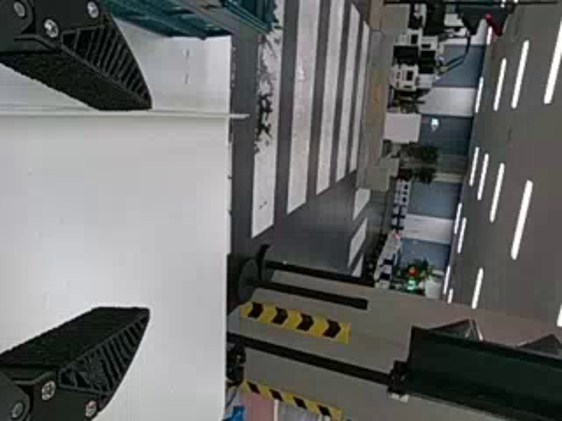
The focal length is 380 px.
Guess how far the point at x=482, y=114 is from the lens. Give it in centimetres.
I'd estimate 1209.6cm.
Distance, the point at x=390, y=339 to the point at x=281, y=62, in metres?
Roughly 2.143m in a straight line.
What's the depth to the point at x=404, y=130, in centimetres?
About 862.9cm.
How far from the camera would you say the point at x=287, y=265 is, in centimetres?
Its depth is about 308.1cm.
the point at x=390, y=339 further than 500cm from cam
No.
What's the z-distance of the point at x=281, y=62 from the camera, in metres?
Estimated at 2.878m.
